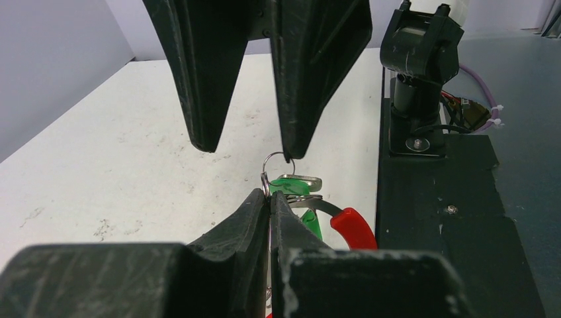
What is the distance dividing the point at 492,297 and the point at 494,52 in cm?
48.2

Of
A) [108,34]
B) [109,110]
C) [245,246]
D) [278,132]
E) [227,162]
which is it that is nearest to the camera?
[245,246]

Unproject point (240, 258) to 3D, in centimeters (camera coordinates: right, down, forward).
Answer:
(-0.9, 2.2, 6.5)

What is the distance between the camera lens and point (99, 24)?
0.763m

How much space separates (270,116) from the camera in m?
0.506

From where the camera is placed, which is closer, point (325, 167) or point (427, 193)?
point (427, 193)

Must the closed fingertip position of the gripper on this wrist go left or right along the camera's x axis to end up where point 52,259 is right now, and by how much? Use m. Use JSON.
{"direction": "left", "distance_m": 0.021}

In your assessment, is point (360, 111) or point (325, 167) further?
point (360, 111)

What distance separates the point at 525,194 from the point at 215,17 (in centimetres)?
36.8

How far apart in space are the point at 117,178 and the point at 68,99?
0.402 metres

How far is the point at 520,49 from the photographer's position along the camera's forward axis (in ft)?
1.728

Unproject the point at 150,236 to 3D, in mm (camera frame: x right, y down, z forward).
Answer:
(-164, 95, 363)

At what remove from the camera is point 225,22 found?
0.152 meters

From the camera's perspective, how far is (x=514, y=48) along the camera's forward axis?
20.87 inches

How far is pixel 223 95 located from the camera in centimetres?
15.4

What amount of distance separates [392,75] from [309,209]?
0.460m

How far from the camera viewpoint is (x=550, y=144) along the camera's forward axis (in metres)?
0.358

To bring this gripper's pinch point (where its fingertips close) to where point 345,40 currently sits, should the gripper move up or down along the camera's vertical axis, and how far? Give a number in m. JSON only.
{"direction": "up", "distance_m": 0.074}

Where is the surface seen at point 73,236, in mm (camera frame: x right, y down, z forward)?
(-280, 101, 386)

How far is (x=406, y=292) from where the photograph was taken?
0.097 ft

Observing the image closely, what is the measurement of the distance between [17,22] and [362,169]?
29.45 inches

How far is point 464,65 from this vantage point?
50.9 centimetres

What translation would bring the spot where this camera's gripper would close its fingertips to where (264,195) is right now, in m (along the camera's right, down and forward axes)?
(-0.002, -0.001, -0.011)

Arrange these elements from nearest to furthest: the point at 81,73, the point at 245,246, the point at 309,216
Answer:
the point at 245,246, the point at 309,216, the point at 81,73

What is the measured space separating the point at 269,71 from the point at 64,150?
0.441m

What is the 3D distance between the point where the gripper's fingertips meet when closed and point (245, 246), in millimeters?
74
